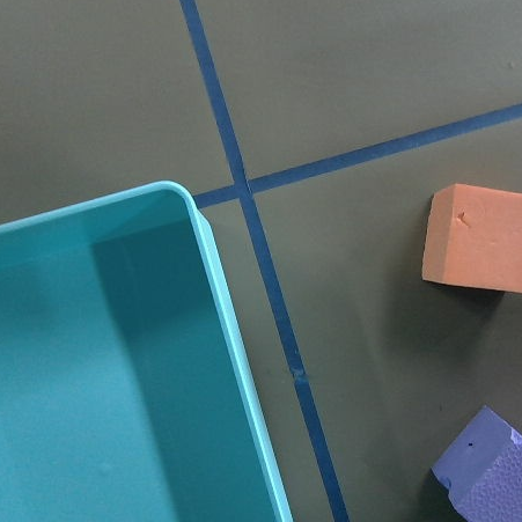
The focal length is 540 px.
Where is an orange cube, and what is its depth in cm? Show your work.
Position in the image: (487, 237)
Opposite edges: (482, 287), (495, 190)
Span in the image = √((495 − 482)² + (287 − 190)²) = 98 px
True span ≈ 5.9 cm
Depth = focal length × true span / span in the image = 540 × 5.9 / 98 = 32.5 cm
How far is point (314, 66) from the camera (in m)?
0.374
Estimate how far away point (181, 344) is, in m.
0.367
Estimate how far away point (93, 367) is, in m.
0.362
